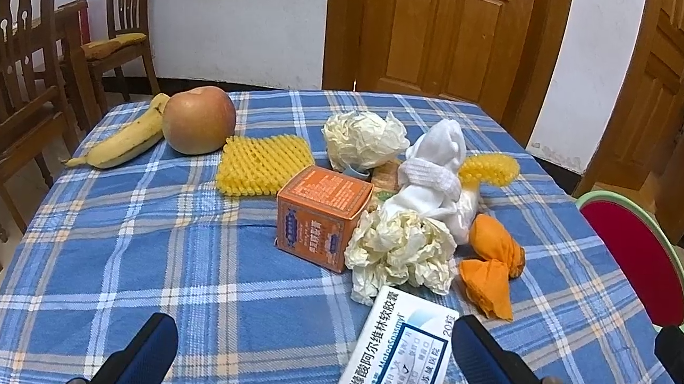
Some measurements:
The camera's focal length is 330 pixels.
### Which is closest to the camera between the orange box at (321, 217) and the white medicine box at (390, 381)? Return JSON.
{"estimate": "white medicine box"}

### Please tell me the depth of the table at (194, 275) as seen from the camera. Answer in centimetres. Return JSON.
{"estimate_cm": 19.9}

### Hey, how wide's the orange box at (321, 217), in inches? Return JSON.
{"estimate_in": 1.9}

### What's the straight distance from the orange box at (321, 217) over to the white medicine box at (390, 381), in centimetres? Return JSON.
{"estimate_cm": 9.6}

